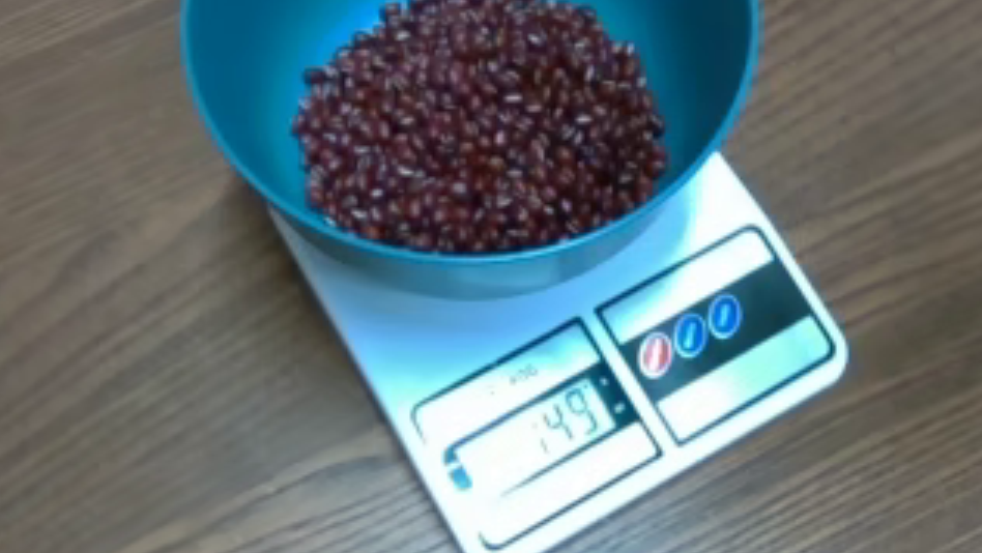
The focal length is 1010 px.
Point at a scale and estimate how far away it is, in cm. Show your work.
Pixel: (570, 389)
Edges: (380, 403), (748, 194)
Span in pixels = √((748 − 380)² + (403 − 194)²) = 423 px
Actual span ≈ 15.2 cm
Depth = focal length × actual span ÷ span in pixels = 1010 × 15.2 ÷ 423 = 36.3 cm
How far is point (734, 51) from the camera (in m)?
0.300
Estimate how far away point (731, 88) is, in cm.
29.3
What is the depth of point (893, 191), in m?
0.391
